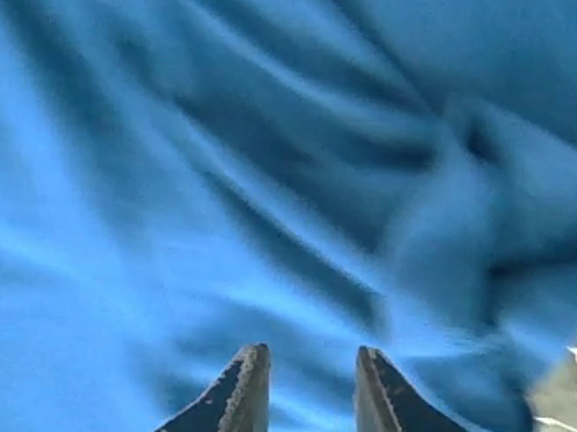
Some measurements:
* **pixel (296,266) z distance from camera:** 0.23 m
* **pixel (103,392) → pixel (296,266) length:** 0.11 m
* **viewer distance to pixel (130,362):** 0.27 m
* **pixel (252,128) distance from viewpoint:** 0.22 m
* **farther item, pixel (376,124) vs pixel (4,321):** pixel (4,321)
